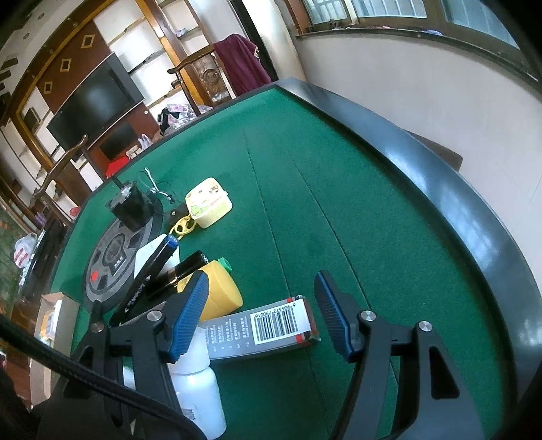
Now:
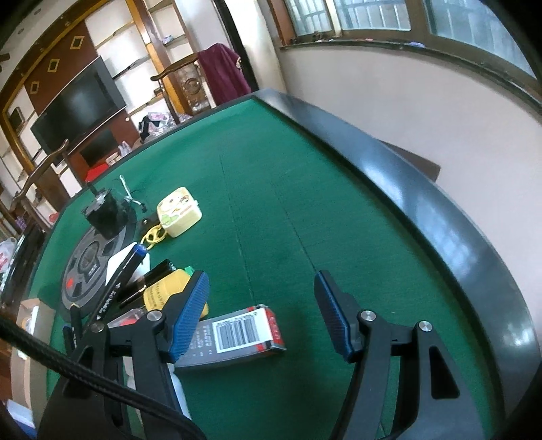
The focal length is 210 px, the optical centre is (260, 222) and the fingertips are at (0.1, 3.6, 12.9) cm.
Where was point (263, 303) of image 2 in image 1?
[301, 294]
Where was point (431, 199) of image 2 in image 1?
[455, 189]
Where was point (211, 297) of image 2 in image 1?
[246, 288]
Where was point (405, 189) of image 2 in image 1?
[431, 178]
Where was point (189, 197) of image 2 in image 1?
[219, 187]
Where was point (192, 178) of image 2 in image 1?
[220, 169]
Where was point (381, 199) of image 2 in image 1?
[409, 189]
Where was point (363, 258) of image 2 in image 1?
[393, 248]
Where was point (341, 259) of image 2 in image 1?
[373, 249]
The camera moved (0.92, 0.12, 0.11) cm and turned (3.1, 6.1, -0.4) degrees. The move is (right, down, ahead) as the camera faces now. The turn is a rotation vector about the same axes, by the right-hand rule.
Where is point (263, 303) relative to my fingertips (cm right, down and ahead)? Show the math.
Same point in image 1: (301, 294)
Lens distortion: too large to triangulate
Depth by eye ≈ 14.0 cm
Right of the camera ≈ 0.2 cm
Down from the camera ≈ 5.7 cm
From the fingertips = (right, down, depth) - fingertips = (0.2, 5.7, 14.0) - (0.1, 3.6, 12.9) = (0.1, 2.1, 1.1) cm
Between the fingers? no
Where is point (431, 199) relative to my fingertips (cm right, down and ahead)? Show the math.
Same point in image 1: (455, 189)
Lens distortion: too large to triangulate
Depth by eye ≈ 14.0 cm
Right of the camera ≈ 15.3 cm
Down from the camera ≈ -2.1 cm
From the fingertips = (right, down, depth) - fingertips = (15.3, -2.1, 14.0) - (0.1, 3.6, 12.9) = (15.2, -5.7, 1.1) cm
Between the fingers? no
